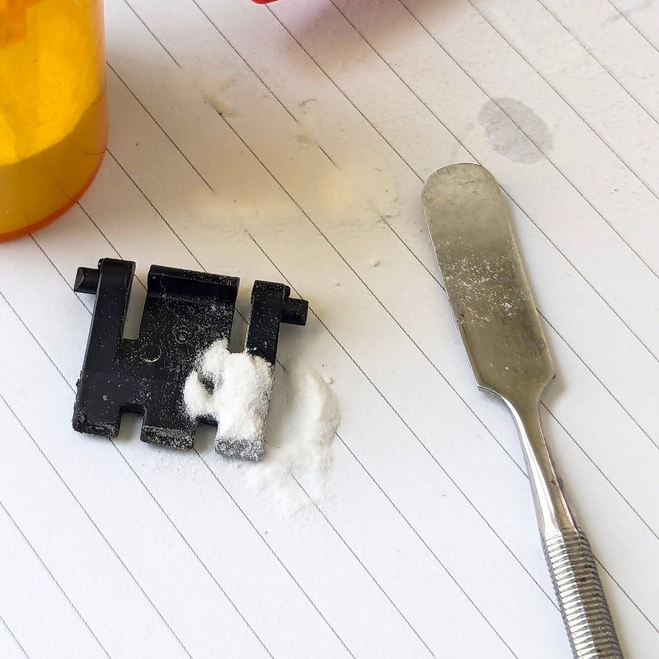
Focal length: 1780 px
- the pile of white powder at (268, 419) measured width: 1.3 cm
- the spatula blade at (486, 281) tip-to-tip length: 2.7 cm
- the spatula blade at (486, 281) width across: 0.9 cm
